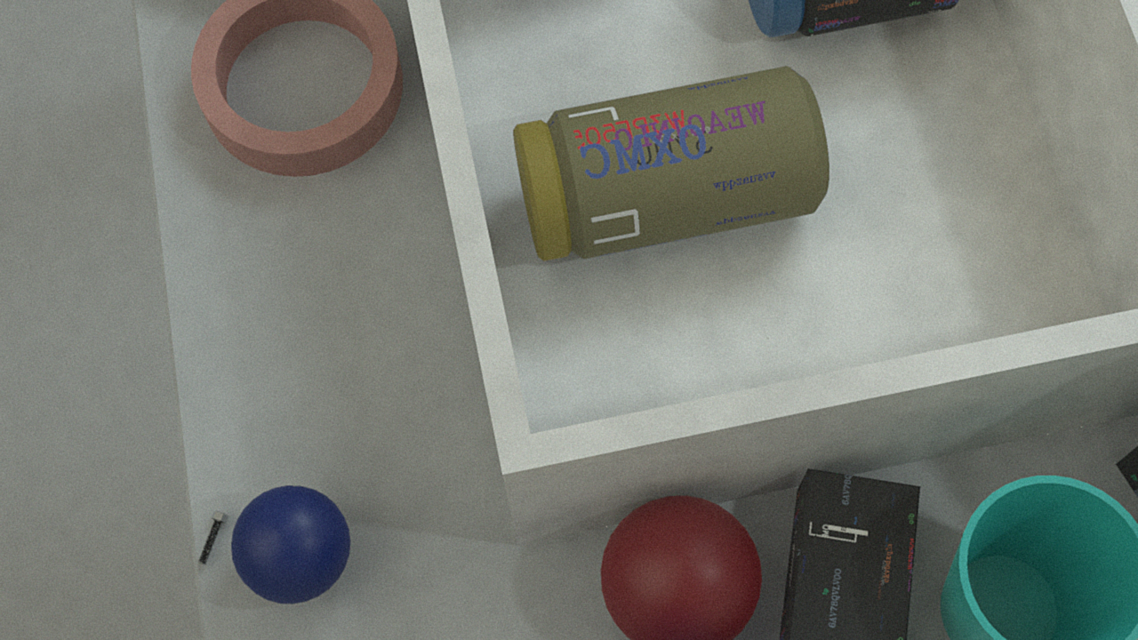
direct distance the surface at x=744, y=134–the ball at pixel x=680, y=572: 19.3 centimetres
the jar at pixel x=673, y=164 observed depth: 65.6 centimetres
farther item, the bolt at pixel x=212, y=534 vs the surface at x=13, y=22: the surface at x=13, y=22
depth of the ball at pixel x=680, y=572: 59.4 centimetres
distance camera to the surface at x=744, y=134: 65.8 centimetres
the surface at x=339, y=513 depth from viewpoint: 64.0 centimetres
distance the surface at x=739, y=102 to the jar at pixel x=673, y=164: 4.1 centimetres
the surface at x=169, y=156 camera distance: 73.7 centimetres
